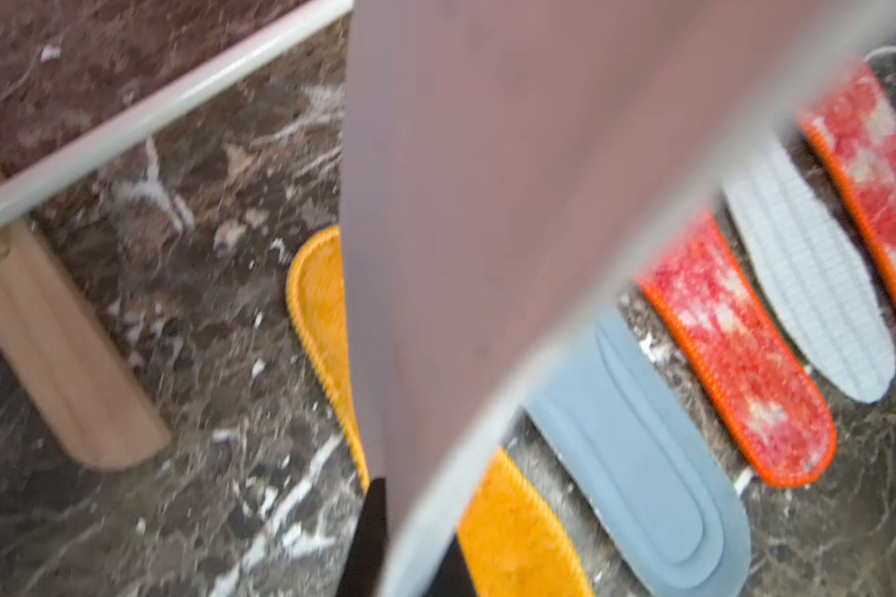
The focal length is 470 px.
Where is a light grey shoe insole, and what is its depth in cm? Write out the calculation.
Position in the image: (608, 414)
Edges: (593, 507), (701, 435)
Size in pixels = √((701 - 593)² + (507 - 435)²) = 130 px
Real size ≈ 6.4 cm
Depth = focal length · real size / size in pixels = 470 · 6.4 / 130 = 23.1 cm
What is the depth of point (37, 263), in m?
0.200
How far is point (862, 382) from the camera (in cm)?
26.0
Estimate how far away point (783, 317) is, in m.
0.260
